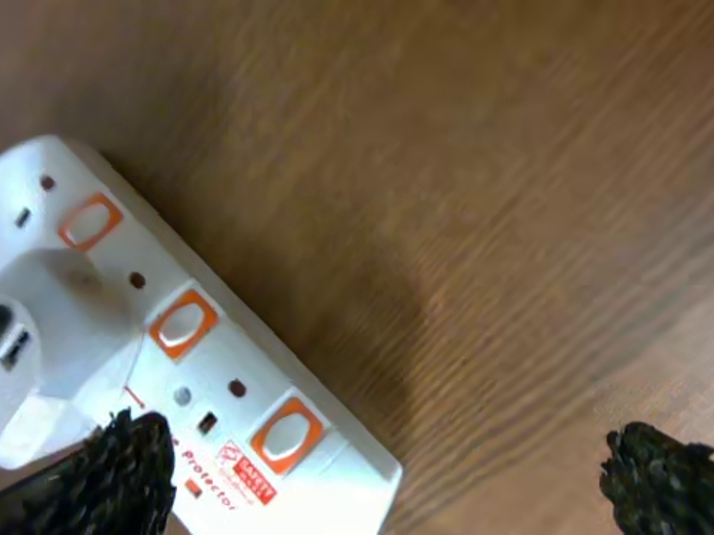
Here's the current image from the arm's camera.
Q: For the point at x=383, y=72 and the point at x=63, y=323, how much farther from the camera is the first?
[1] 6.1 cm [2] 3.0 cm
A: 2
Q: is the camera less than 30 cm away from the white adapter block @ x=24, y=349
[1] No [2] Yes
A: 2
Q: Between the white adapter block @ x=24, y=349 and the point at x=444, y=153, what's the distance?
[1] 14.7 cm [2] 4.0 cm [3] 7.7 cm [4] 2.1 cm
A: 1
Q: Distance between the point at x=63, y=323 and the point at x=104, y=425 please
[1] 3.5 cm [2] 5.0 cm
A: 2
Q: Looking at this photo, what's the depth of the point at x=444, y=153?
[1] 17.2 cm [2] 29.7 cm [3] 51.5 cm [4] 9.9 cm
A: 1
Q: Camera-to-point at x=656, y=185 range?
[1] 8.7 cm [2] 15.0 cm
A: 2
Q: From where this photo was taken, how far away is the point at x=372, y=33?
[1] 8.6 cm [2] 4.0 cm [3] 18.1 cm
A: 3
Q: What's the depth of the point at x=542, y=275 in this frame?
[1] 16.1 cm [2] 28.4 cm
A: 1
